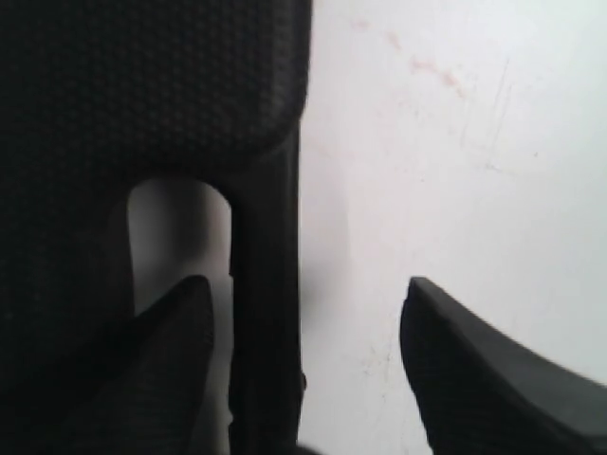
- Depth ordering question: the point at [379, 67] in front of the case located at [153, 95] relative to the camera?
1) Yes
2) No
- 2
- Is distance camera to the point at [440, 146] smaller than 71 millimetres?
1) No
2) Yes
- 1
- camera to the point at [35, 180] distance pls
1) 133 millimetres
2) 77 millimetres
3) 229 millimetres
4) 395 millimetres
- 2
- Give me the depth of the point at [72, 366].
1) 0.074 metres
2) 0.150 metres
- 1
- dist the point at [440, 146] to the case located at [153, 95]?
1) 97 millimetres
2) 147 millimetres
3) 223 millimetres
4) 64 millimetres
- 1
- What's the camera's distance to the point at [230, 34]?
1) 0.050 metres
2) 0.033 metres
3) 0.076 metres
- 3
